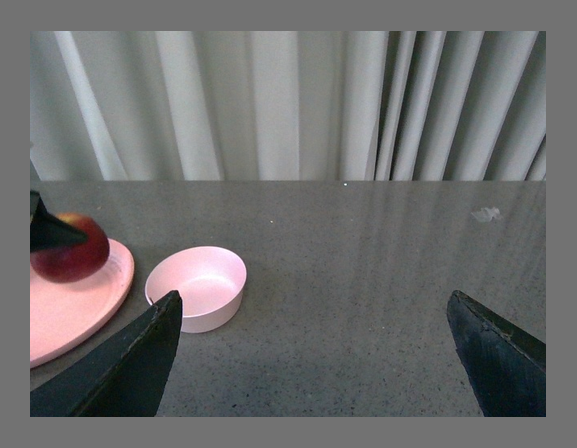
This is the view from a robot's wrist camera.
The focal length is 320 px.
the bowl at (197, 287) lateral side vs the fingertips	left
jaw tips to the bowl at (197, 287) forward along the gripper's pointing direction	256 mm
